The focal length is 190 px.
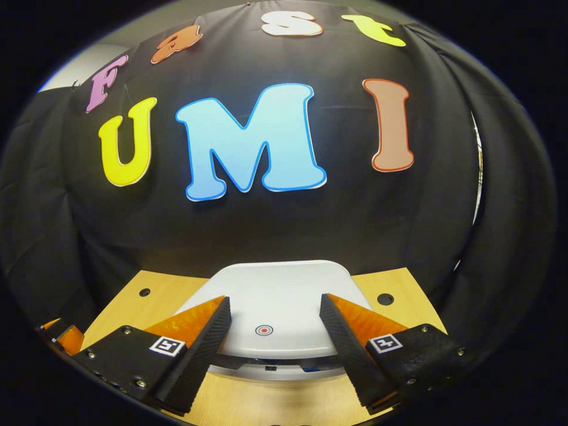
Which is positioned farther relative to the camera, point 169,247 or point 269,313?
point 169,247

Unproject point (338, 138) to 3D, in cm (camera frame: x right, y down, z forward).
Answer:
(12.4, -19.3, 38.8)

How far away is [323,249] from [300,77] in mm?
523

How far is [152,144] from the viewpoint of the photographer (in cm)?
40.2

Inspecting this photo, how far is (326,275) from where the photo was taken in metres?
0.24

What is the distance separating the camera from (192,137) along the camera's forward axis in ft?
1.27

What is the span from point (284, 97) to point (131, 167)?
1.586 feet

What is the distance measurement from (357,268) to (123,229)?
871mm

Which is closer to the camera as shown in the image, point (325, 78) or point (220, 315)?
point (220, 315)

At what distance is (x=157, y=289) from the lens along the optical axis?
556mm

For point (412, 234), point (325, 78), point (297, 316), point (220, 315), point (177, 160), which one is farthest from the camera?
point (412, 234)

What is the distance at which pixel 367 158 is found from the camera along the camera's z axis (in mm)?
411

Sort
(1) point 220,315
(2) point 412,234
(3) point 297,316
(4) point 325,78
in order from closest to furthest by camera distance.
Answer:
(1) point 220,315 → (3) point 297,316 → (4) point 325,78 → (2) point 412,234

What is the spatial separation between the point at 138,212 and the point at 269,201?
44.7 centimetres

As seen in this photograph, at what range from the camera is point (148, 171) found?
0.43 m

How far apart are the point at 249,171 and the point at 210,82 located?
29.7 cm

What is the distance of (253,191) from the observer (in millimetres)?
444

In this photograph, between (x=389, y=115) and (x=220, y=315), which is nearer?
(x=220, y=315)

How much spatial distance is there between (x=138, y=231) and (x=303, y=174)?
1.961 ft

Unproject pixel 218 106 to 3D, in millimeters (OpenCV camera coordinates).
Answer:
(-148, -285, 358)

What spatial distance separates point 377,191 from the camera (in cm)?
45.2

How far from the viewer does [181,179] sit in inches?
17.37

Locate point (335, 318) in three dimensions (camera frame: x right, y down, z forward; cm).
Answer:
(3.6, 8.2, 10.9)
